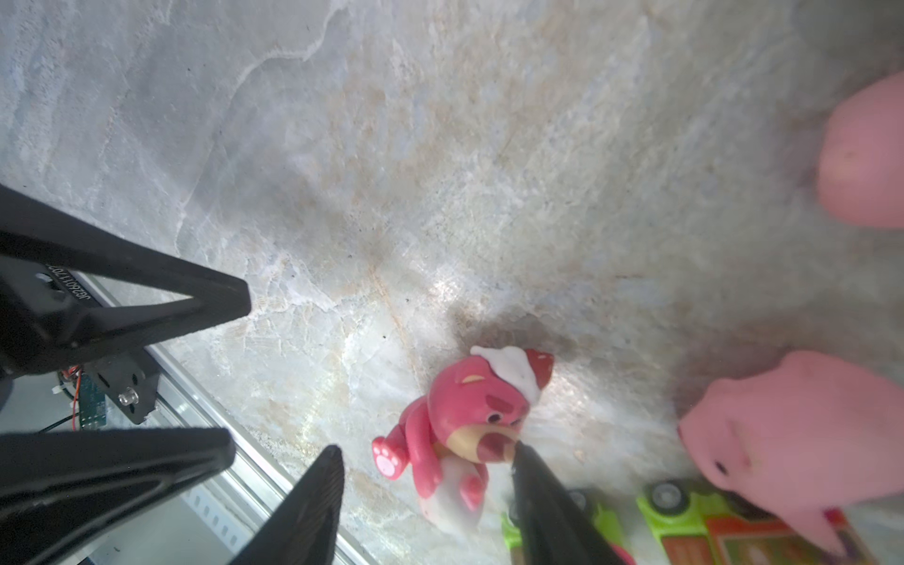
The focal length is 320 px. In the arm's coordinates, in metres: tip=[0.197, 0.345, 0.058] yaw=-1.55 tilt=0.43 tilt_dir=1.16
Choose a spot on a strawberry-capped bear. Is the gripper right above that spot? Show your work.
Strawberry-capped bear: pixel (466, 422)
Spot straight below the gripper: (438, 436)
Offset right in the picture ≈ 0.008 m
Offset up in the picture ≈ 0.007 m
Picture right, in the arm's axes = (cos(yaw), sin(yaw)) = (cos(-1.55), sin(-1.55)) = (0.021, -1.000)
Picture up, in the arm's axes = (-sin(yaw), cos(yaw)) = (1.000, 0.021)
Move = offset right × picture right + offset up × picture up = 0.008 × (0.021, -1.000) + 0.007 × (1.000, 0.021) = (0.007, -0.008) m
Goal = tip + move = (0.197, 0.345) + (0.007, -0.008) = (0.204, 0.337) m
Length of the move = √(0.007² + (-0.008)²) = 0.011 m
Lined up (within 0.02 m)? 0.011 < 0.02, so yes
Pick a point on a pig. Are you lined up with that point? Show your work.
Pig: pixel (792, 436)
Spot straight below the gripper: (438, 436)
Offset right in the picture ≈ 0.086 m
Offset up in the picture ≈ 0.021 m
Picture right, in the arm's axes = (cos(yaw), sin(yaw)) = (cos(-1.55), sin(-1.55)) = (0.021, -1.000)
Picture up, in the arm's axes = (-sin(yaw), cos(yaw)) = (1.000, 0.021)
Move = offset right × picture right + offset up × picture up = 0.086 × (0.021, -1.000) + 0.021 × (1.000, 0.021) = (0.023, -0.086) m
Goal = tip + move = (0.197, 0.345) + (0.023, -0.086) = (0.220, 0.259) m
Length of the move = √(0.023² + (-0.086)²) = 0.089 m
Lined up (within 0.02 m)? 0.089 ≥ 0.02, so no
